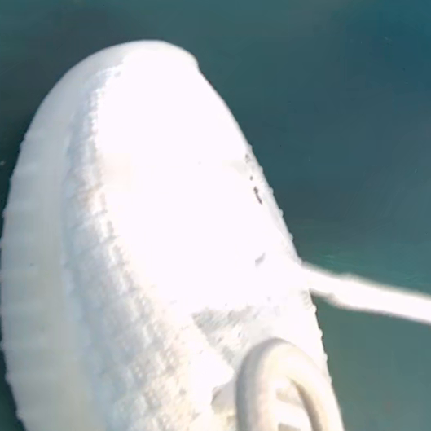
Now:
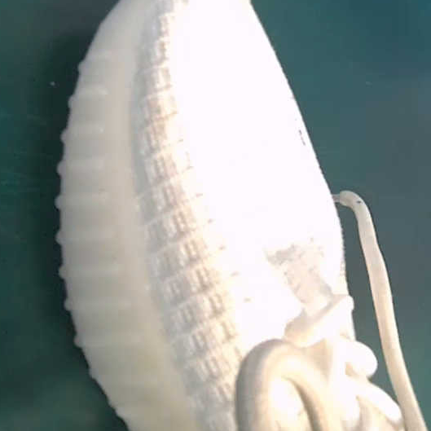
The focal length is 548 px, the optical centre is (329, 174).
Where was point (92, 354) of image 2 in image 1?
[31, 426]
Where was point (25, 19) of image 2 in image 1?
out of view
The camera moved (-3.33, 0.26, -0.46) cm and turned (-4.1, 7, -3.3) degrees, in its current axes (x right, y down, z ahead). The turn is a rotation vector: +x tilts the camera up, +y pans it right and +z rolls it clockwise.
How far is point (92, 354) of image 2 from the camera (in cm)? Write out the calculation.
Match in image 1: (31, 426)
Lens distortion: small, but non-square pixels can throw off triangulation
Depth by eye ≈ 12.8 cm
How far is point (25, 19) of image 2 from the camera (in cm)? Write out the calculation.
Match in image 1: out of view, so can't triangulate
Depth by eye ≈ 13.0 cm
